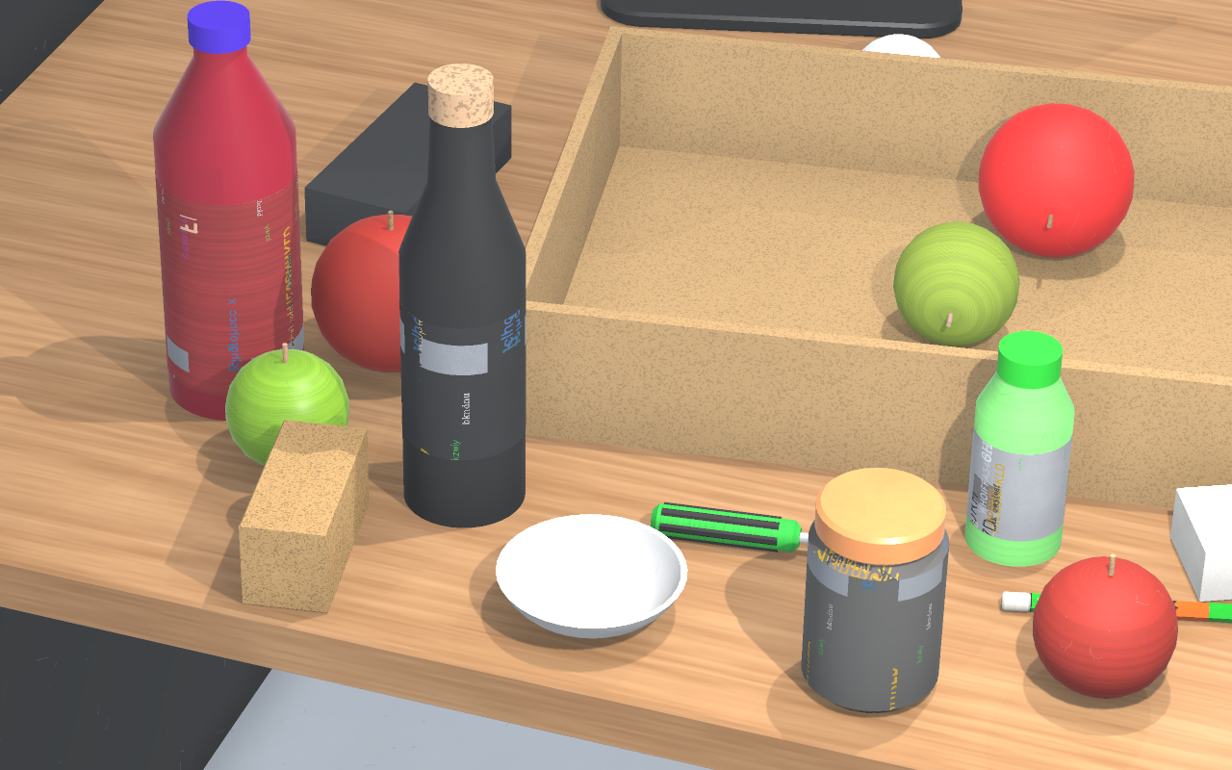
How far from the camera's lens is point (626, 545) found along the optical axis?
5.688 feet

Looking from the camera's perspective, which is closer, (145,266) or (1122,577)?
(1122,577)

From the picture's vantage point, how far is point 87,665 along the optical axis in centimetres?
239.1

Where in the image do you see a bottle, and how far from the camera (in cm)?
(1020,454), 171.0 cm

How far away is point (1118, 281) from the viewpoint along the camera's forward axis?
1958mm

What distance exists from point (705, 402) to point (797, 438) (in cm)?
4.9

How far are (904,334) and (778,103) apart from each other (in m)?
0.19

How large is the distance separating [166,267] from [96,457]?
3.98 inches

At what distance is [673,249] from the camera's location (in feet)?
6.49

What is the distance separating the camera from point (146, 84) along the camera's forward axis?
83.84 inches

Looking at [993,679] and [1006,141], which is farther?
[1006,141]

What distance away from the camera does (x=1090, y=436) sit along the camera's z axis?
1.77 metres

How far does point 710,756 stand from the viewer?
165.6cm

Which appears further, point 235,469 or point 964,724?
point 235,469

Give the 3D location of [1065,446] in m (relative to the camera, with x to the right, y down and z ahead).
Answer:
(0.212, 0.029, 1.719)

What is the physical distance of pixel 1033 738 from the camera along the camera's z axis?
1.64 m

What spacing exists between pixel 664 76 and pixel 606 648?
18.19 inches

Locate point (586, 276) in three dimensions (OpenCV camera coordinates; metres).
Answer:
(-0.016, -0.058, 1.954)
